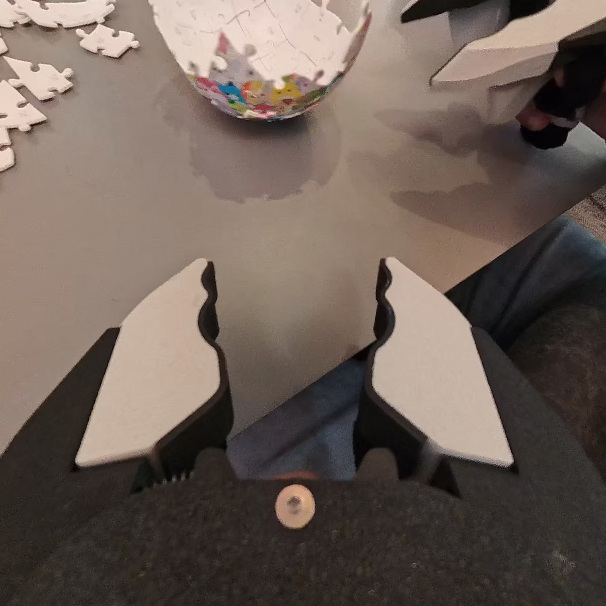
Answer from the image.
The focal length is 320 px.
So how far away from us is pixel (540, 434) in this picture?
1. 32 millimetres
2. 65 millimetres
2
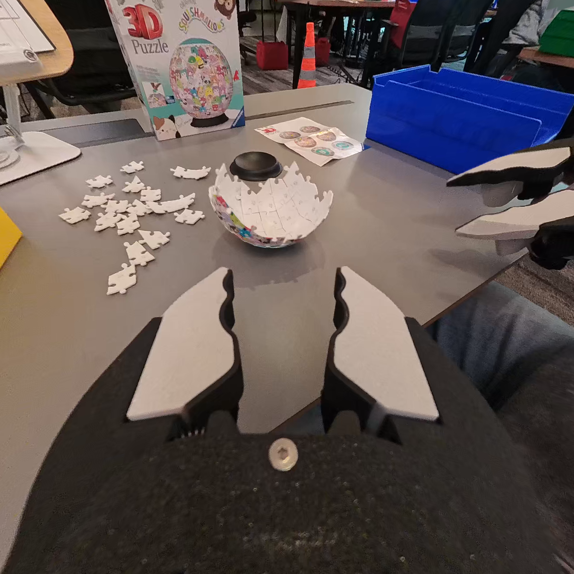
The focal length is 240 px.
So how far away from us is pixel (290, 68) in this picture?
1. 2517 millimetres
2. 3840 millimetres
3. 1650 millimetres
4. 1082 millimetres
2
